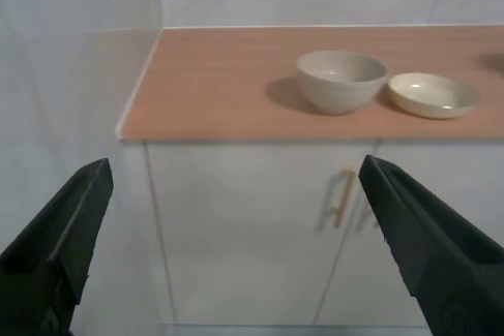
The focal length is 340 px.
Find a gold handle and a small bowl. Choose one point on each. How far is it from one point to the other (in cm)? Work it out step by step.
Gold handle: pixel (339, 210), depth ≈ 61.9 cm
Small bowl: pixel (434, 96), depth ≈ 59.0 cm
Difference across the image ≈ 26.0 cm
Depth difference = 61.9 - 59.0 = 2.9 cm
Total distance = √(difference across the image² + depth difference²) = √(26.0² + 2.9²) = 26.2 cm
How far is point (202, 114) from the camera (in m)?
0.525
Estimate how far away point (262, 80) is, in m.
0.651
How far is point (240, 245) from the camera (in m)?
0.695
